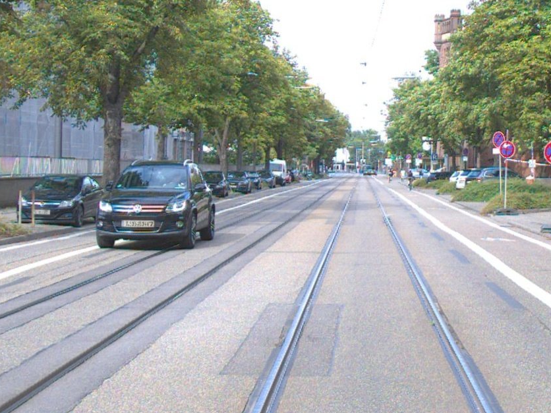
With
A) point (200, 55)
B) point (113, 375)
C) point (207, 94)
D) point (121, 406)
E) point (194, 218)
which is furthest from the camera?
point (207, 94)

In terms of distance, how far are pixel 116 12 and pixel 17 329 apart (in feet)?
76.4

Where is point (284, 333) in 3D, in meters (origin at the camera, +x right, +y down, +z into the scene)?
(0.09, 1.14, 10.13)

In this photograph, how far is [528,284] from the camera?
14584 millimetres

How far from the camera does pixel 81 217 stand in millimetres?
30140

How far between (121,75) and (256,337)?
1127 inches

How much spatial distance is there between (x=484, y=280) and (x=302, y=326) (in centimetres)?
521

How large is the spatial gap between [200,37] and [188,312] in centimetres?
3660

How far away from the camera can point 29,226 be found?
28.4 meters

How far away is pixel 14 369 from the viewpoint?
817cm

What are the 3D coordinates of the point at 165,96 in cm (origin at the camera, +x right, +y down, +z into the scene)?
(-468, -450, 4603)

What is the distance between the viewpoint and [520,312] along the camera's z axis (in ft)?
37.9

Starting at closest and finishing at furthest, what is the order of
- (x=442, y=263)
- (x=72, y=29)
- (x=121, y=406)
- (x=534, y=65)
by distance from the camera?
1. (x=121, y=406)
2. (x=442, y=263)
3. (x=72, y=29)
4. (x=534, y=65)

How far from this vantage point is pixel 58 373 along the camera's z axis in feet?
26.5

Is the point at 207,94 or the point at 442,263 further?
the point at 207,94

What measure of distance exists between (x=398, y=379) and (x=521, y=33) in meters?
34.7

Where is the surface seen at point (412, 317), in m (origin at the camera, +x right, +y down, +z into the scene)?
(1.42, 1.10, 10.99)

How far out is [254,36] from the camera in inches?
2529

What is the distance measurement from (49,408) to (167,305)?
16.8 feet

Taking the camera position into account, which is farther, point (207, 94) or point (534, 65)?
point (207, 94)

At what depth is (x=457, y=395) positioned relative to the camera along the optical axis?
7209 mm

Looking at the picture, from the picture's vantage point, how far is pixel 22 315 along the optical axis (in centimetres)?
1126
